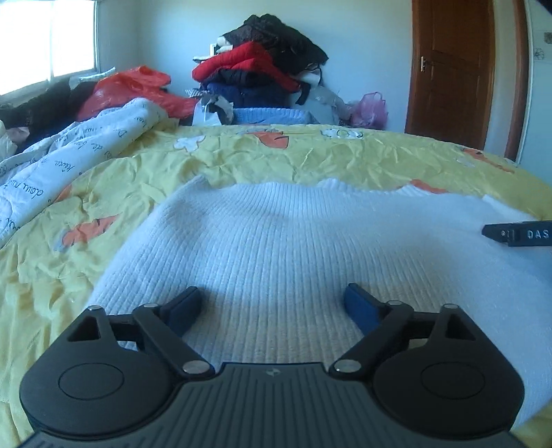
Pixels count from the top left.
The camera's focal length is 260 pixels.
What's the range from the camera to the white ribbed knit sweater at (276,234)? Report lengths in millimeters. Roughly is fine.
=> about 182 mm
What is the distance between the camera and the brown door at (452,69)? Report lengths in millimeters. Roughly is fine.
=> about 1522 mm
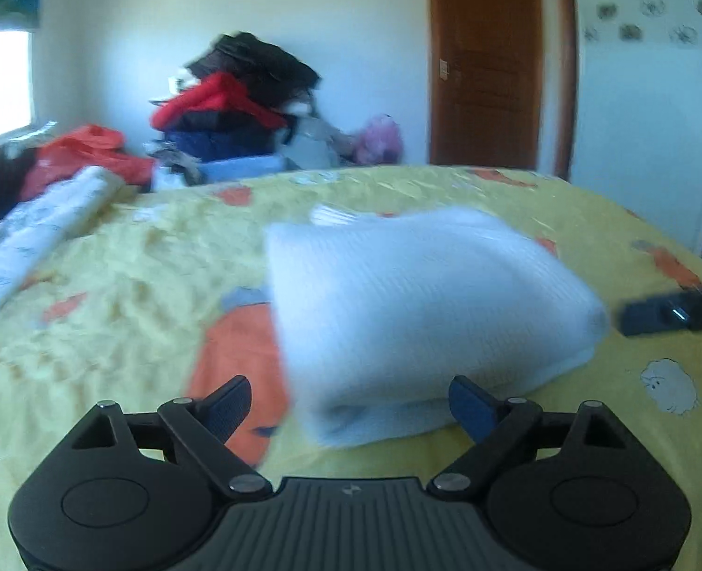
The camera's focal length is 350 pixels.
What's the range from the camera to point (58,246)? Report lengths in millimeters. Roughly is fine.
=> about 391 mm
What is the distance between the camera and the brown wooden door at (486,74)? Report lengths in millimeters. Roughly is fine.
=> about 2016 mm
